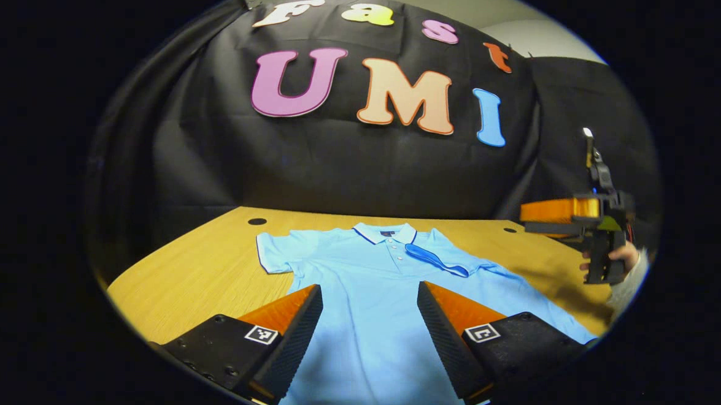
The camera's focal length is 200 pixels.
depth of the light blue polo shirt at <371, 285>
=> 25.5 cm
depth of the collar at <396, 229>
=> 47.9 cm
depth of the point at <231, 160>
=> 52.1 cm
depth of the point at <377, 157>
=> 57.0 cm
